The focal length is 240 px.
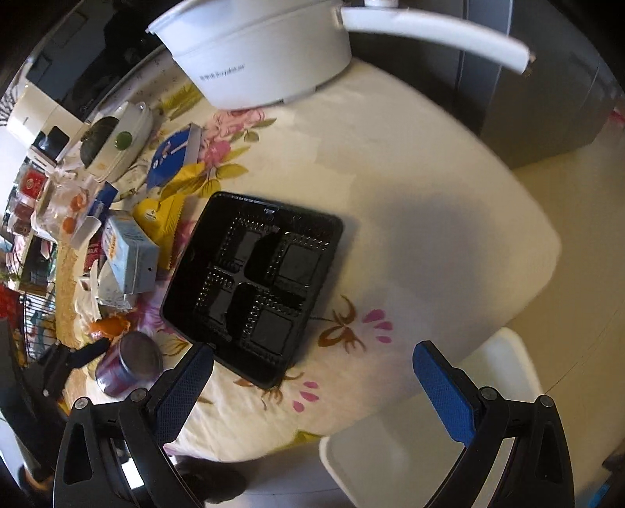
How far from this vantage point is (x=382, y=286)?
0.159 metres

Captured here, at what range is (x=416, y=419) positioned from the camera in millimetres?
186

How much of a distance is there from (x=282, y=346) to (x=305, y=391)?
0.036 m

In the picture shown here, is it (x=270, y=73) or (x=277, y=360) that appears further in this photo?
(x=270, y=73)

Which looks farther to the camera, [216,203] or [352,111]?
[352,111]

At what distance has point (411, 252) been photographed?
0.523ft

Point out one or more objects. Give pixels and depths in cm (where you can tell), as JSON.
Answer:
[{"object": "green knob", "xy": [117, 140]}, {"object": "black plastic tray", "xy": [253, 288], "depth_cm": 17.1}, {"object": "white pot", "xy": [258, 54]}, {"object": "white chair", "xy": [429, 430], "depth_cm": 18.1}]

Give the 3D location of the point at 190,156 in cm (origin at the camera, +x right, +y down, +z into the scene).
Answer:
(-14.2, -13.5, 22.6)

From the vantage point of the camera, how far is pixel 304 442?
145 mm

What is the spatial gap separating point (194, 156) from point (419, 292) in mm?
272

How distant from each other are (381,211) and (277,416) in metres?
0.171

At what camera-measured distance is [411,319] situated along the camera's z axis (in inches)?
5.86

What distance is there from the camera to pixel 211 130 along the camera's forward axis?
0.254 m

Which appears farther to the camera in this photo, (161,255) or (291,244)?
(161,255)

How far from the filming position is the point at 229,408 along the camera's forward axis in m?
0.162

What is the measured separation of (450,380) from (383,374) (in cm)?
7.5

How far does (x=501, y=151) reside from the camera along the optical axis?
0.993ft

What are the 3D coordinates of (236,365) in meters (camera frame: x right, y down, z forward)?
(-0.051, 0.059, 0.143)
